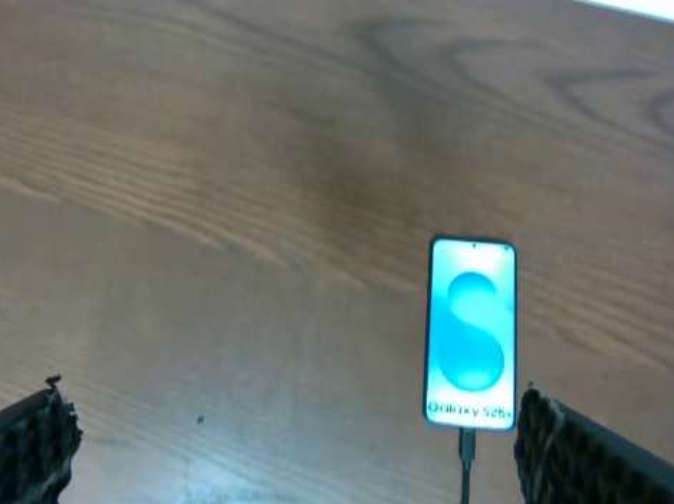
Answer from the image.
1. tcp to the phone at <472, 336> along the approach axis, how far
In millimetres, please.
~255 millimetres
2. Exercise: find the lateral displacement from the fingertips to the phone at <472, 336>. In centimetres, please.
Right: 14.5 centimetres
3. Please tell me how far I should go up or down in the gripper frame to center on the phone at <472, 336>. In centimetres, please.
Down: 16.1 centimetres
